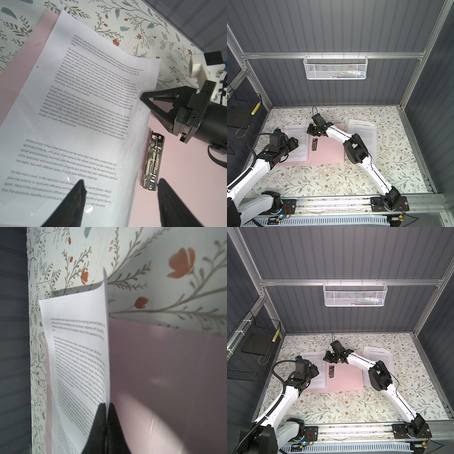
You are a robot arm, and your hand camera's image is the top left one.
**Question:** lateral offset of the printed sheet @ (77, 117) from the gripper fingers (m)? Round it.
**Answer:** left 0.07 meters

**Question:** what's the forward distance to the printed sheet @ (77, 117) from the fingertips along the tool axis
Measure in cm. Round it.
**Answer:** 12 centimeters

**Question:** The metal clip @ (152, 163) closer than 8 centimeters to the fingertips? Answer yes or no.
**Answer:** no

